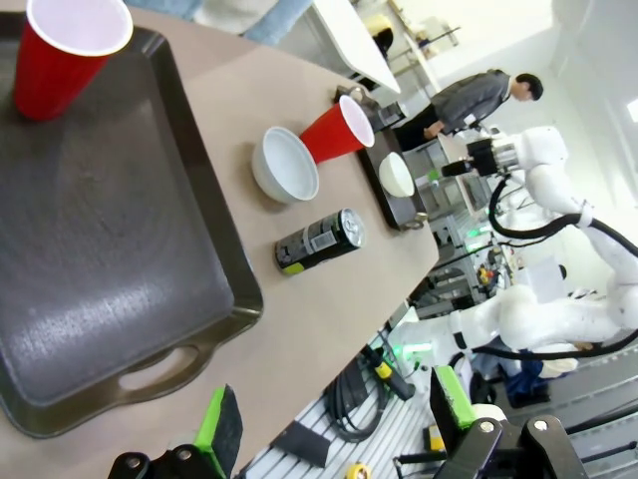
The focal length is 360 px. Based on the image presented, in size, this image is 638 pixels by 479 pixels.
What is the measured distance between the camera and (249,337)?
1.330 feet

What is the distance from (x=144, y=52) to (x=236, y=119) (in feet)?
0.57

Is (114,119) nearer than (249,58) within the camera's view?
Yes

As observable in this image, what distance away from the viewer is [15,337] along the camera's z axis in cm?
20.0

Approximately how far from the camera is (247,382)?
38.1 cm

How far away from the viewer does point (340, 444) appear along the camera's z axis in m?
0.73

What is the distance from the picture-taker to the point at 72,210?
0.899ft

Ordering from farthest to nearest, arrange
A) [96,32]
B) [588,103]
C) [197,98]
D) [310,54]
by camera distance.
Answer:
[588,103]
[310,54]
[197,98]
[96,32]

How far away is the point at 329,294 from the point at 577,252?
3581 millimetres

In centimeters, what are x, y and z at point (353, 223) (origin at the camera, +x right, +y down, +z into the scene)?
(5.0, -2.9, 43.0)

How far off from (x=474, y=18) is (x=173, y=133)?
416.8 cm

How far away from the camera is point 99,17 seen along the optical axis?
22.8 centimetres

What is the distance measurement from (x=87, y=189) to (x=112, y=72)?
162mm

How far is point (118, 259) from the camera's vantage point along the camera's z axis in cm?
30.4

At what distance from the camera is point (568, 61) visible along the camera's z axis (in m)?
2.88

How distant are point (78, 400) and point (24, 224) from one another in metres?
0.15

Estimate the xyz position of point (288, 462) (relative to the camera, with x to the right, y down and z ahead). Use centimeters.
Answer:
(-4.2, 40.3, 59.7)

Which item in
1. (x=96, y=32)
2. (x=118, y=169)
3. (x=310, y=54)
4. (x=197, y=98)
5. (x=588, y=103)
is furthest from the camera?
(x=588, y=103)

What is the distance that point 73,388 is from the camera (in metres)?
0.23

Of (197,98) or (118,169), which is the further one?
(197,98)

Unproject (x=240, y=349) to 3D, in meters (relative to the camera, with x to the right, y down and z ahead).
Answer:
(-0.079, 0.114, 0.389)

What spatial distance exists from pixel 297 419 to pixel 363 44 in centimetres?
127.5

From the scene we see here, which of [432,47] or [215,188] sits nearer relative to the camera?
[215,188]
